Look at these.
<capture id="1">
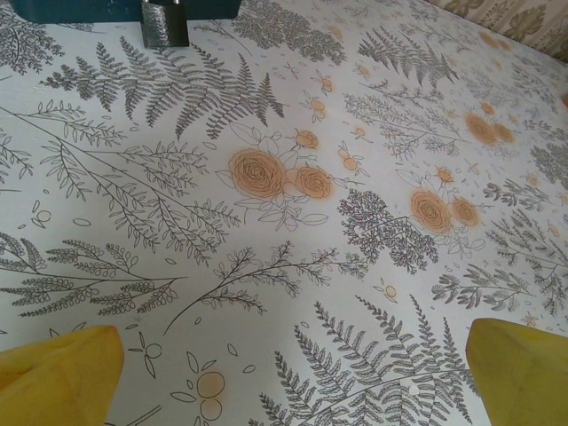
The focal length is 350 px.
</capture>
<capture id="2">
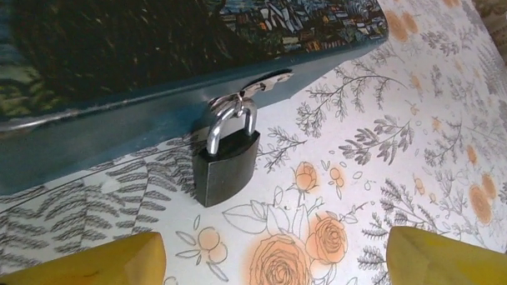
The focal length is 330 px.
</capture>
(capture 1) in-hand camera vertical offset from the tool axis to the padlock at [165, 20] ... 89 millimeters up.
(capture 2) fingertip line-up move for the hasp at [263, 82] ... 4 millimeters left and 36 millimeters up.
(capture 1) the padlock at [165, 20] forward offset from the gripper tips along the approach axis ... 204 millimeters.
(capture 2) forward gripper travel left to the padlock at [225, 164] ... 45 millimeters.
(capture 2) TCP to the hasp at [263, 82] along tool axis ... 39 millimeters.
